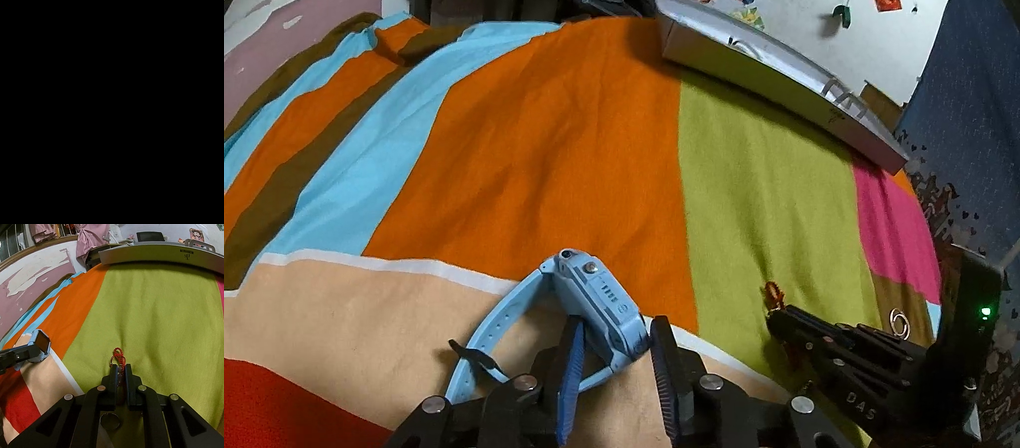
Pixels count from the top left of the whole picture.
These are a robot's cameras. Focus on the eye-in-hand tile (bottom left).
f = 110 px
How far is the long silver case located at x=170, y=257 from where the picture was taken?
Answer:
0.123 meters
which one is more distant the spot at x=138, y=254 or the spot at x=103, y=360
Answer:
the spot at x=138, y=254
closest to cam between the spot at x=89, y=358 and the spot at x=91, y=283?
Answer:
the spot at x=89, y=358
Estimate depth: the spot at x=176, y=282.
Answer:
0.124 meters
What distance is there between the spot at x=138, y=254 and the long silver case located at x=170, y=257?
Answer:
0.058 meters
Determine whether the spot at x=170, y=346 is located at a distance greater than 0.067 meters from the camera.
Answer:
yes
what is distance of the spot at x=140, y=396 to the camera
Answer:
0.063 meters
